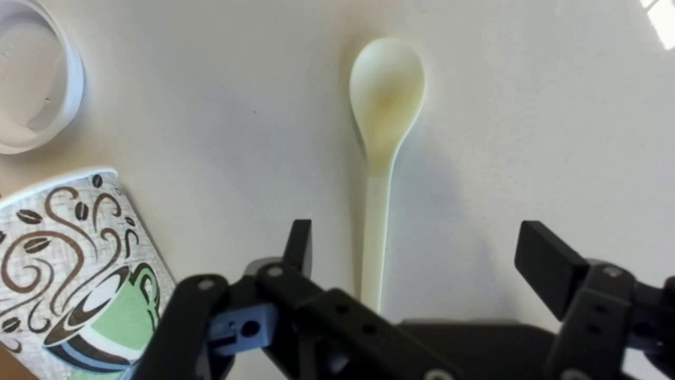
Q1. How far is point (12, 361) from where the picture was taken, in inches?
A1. 8.5

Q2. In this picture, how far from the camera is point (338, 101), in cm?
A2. 19.9

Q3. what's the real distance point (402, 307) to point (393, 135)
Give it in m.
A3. 0.091

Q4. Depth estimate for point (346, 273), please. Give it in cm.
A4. 21.0

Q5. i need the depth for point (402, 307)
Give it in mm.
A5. 206

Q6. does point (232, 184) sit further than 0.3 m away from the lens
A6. nope

